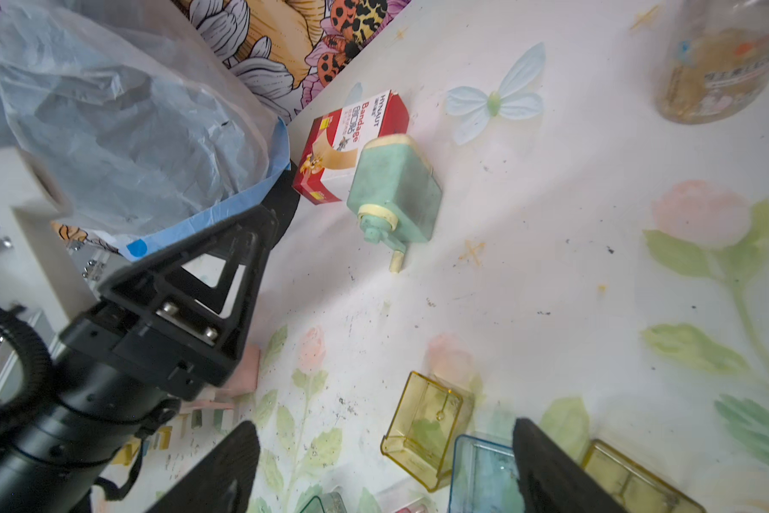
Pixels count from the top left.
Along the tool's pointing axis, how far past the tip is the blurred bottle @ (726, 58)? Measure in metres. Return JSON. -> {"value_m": 0.131}
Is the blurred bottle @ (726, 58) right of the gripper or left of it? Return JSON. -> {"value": "right"}
